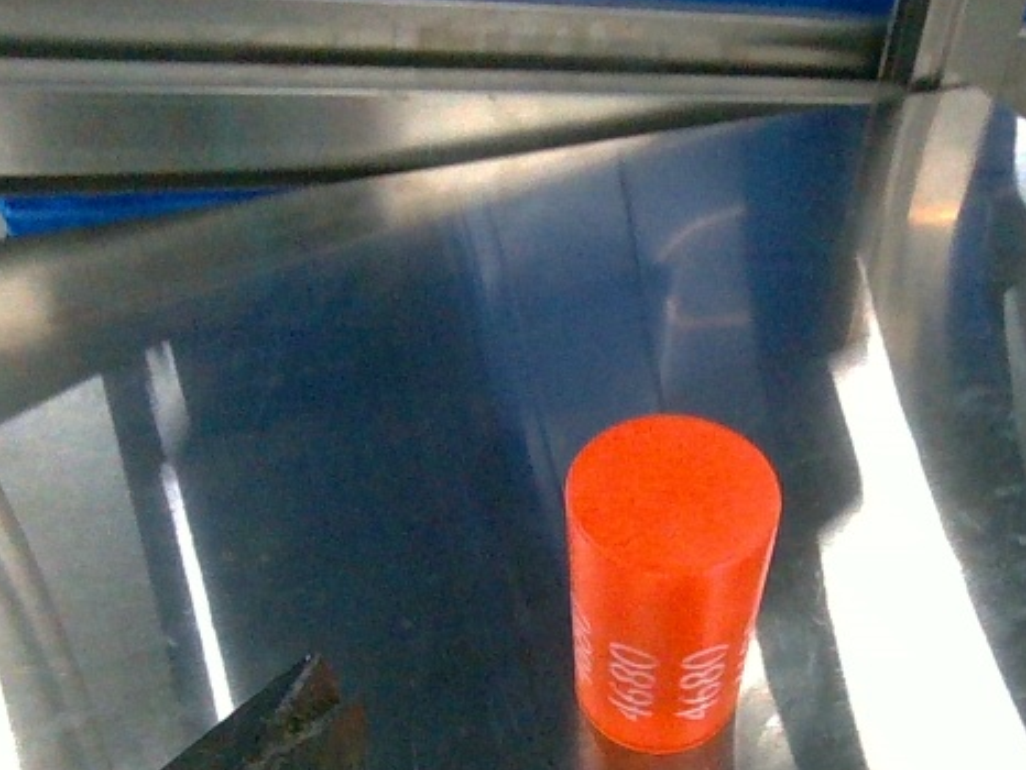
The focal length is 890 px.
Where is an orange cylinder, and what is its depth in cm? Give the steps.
Location: (672, 496)
Endpoints: (571, 584), (762, 584)
Span in the image = 762 - 571 = 191 px
Physical span ≈ 4.4 cm
Distance from the camera = focal length × physical span / span in the image = 890 × 4.4 / 191 = 20.5 cm
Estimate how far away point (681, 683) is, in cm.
21.6
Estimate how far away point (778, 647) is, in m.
0.273
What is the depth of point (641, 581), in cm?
18.8
